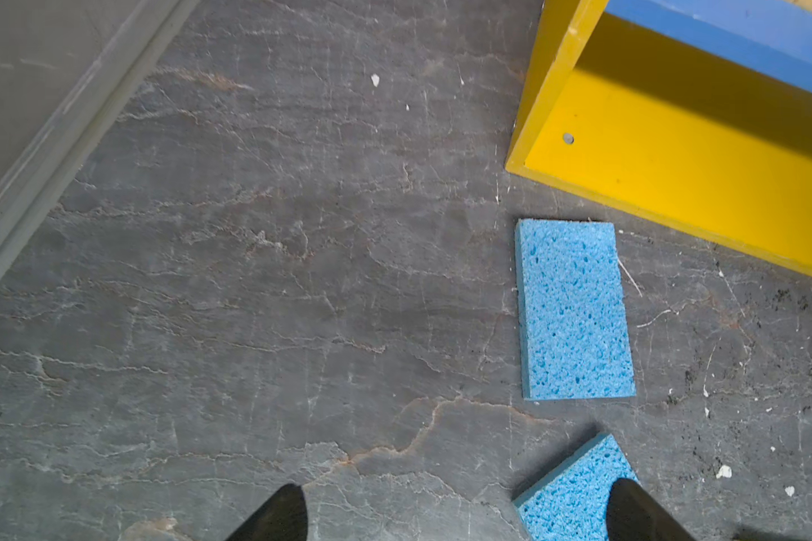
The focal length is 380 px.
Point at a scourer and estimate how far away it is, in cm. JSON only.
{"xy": [573, 326], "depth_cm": 26.1}
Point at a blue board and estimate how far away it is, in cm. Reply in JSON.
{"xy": [810, 52], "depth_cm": 17.2}
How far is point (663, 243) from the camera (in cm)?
30.5
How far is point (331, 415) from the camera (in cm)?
23.7
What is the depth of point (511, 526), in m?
0.24
